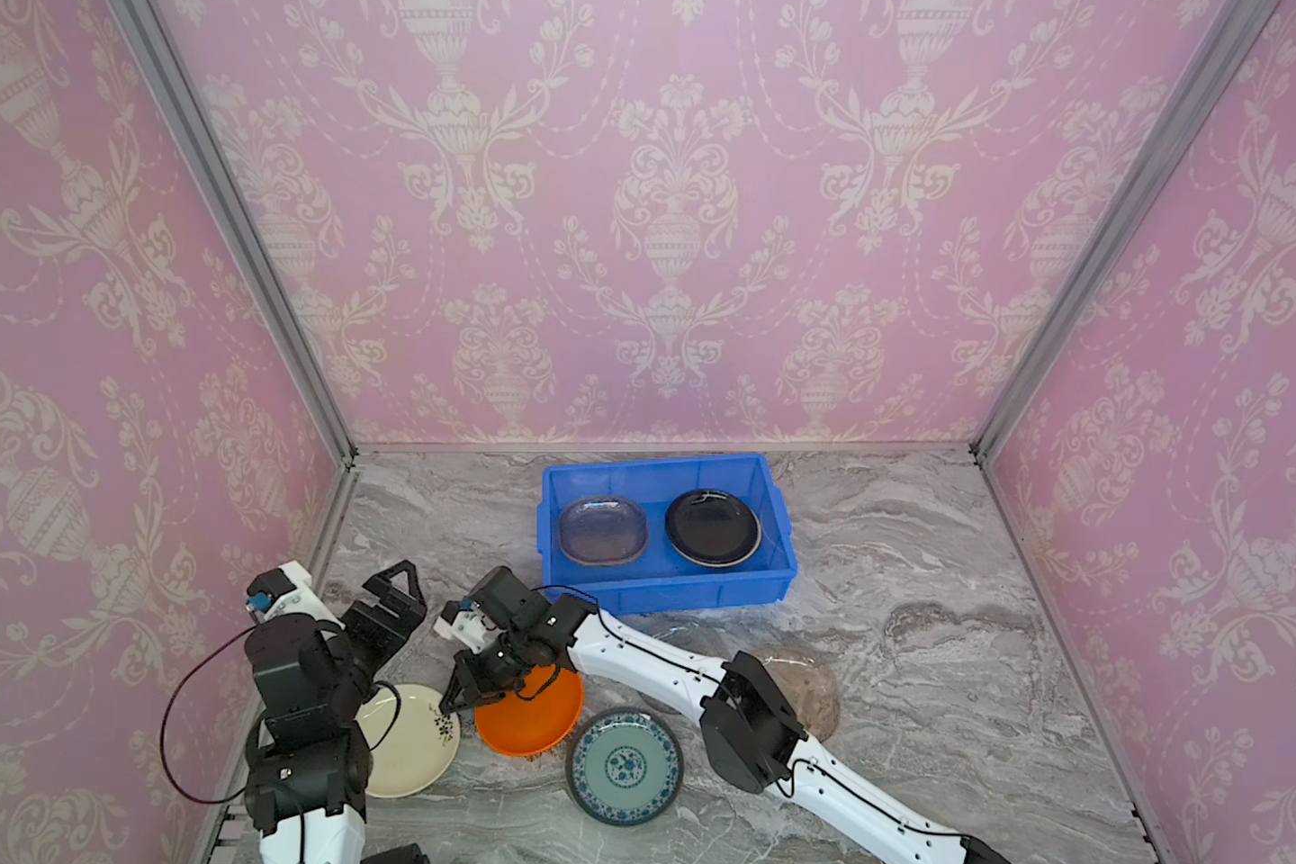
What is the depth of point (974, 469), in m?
1.226
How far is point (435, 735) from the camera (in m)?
0.898
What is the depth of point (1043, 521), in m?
1.113
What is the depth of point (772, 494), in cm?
104.0
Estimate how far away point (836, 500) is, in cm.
117.4
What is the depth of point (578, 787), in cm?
84.5
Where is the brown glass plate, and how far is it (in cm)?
(812, 691), 93.5 cm
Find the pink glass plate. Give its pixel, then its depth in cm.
(606, 530), 109.2 cm
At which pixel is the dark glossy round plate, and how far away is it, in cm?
(711, 529), 108.1 cm
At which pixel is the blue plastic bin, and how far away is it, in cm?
(644, 537), 106.9 cm
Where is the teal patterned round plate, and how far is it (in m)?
(625, 767), 0.867 m
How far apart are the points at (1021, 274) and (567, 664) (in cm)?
87.5
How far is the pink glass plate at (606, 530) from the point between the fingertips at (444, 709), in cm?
36.8
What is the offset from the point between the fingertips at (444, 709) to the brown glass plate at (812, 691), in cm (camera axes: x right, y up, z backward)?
50.9, 1.9, -2.2
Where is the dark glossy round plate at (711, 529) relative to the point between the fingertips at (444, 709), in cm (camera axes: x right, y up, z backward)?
38.5, 24.1, -16.8
